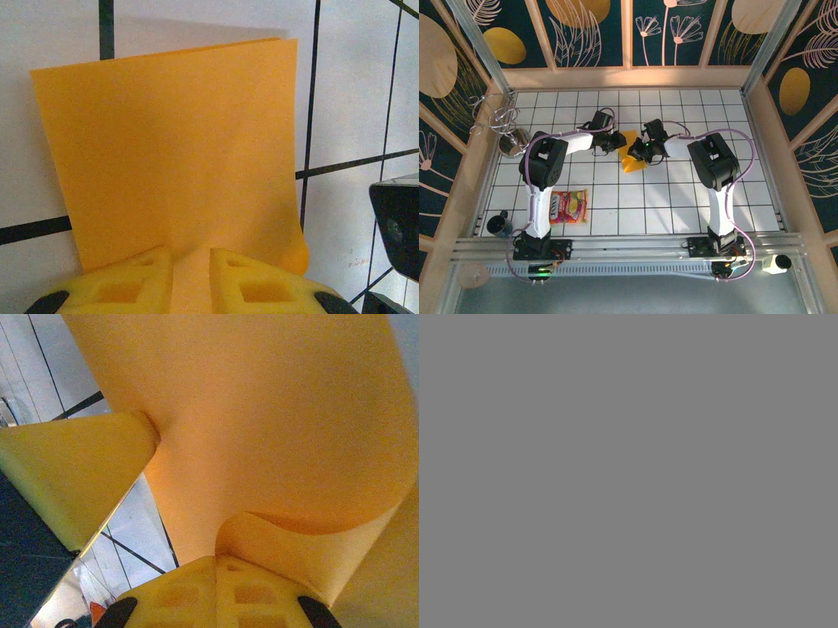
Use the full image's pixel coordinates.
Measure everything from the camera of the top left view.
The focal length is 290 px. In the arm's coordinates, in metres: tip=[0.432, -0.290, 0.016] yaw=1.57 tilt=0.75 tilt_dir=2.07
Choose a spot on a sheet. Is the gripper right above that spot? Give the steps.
Sheet: pixel (172, 154)
Spot straight below the gripper: (181, 256)
Error right in the picture: about -0.004 m
Error up in the picture: about 0.035 m
Picture right, in the arm's axes = (cos(yaw), sin(yaw)) = (cos(1.57), sin(1.57)) = (0.001, 1.000)
Picture up, in the arm's axes = (-sin(yaw), cos(yaw)) = (-1.000, 0.001)
Move = error right * picture right + error up * picture up = -0.004 * (0.001, 1.000) + 0.035 * (-1.000, 0.001) = (-0.035, -0.004) m
New position = tip + move = (0.432, -0.290) + (-0.035, -0.004) = (0.397, -0.294) m
Length of the move = sqrt((-0.035)^2 + (-0.004)^2) = 0.035 m
Lined up (within 0.02 m)? 0.035 >= 0.02, so no
